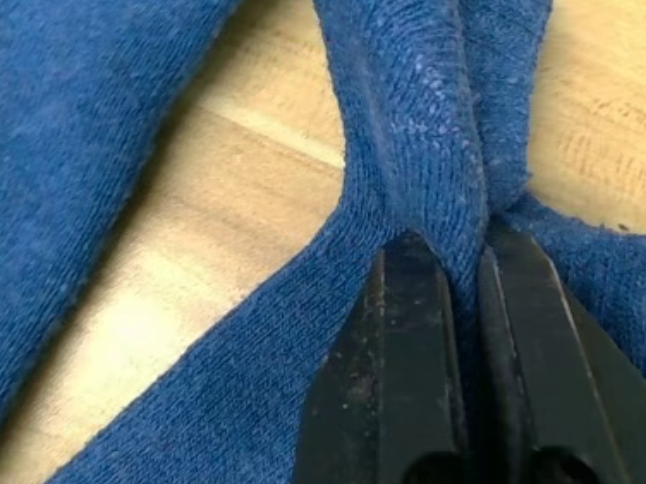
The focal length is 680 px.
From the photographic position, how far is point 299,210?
0.124 m

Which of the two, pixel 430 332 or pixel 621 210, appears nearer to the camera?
pixel 430 332

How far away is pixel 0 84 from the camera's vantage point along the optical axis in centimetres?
12.8

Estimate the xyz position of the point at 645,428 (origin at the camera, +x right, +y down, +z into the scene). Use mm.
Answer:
(31, 18, 62)

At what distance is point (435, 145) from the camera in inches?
3.47

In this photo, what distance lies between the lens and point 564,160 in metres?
0.120

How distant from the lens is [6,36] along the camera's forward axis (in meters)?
0.131

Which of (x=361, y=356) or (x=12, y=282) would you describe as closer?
(x=361, y=356)

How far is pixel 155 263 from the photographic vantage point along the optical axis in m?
0.124

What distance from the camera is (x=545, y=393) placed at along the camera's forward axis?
64 millimetres

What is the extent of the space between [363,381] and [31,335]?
71 mm

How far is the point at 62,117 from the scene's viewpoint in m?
0.120

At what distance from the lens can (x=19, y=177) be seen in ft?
0.394

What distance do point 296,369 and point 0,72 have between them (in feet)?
0.262

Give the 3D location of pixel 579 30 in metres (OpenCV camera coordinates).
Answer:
(0.051, -0.042, 0.127)

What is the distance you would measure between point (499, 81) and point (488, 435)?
0.194 ft

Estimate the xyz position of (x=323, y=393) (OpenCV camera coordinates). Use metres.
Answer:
(0.000, 0.015, 0.070)

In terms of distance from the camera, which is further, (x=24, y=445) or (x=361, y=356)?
(x=24, y=445)

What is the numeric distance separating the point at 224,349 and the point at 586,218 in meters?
0.066

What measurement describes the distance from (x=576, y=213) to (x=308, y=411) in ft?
0.233

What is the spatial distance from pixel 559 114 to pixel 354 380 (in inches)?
3.04
